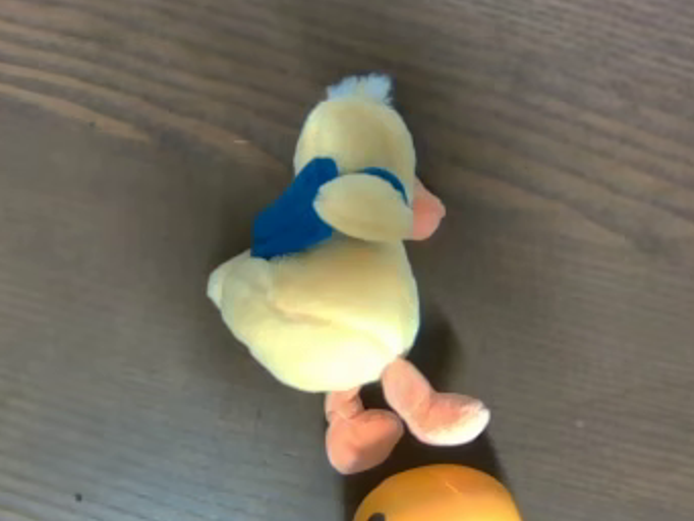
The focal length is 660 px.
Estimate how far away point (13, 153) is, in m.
0.288
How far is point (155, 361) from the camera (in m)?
0.280
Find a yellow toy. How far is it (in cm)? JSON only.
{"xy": [314, 296], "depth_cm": 22.2}
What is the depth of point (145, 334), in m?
0.281
